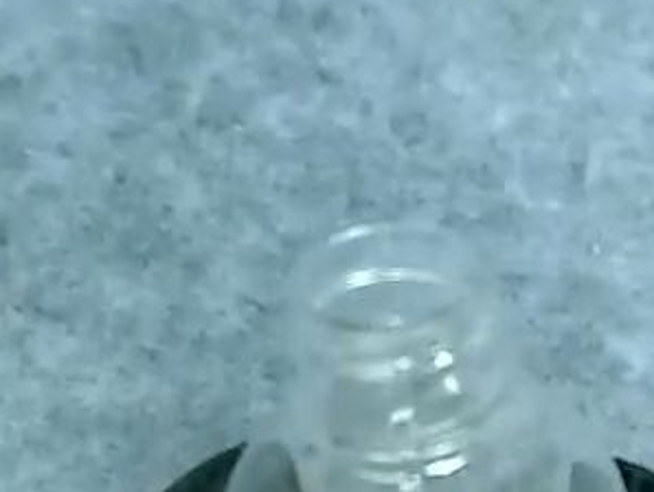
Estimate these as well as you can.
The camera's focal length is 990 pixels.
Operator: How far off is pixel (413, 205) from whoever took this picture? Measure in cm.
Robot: 11.9
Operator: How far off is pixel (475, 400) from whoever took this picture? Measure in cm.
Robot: 11.7
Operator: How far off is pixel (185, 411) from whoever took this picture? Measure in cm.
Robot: 13.5
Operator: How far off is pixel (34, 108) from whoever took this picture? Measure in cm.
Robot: 12.2
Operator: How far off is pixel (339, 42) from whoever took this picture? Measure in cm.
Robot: 11.3
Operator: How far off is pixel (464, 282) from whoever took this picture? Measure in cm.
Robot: 11.8
